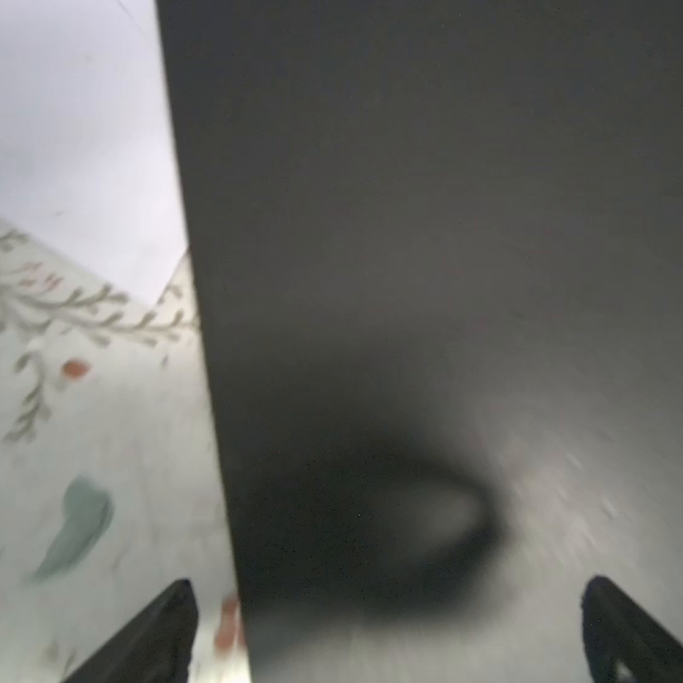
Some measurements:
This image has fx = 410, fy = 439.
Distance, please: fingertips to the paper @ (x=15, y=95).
14.7 cm
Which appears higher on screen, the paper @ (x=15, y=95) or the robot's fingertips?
the paper @ (x=15, y=95)
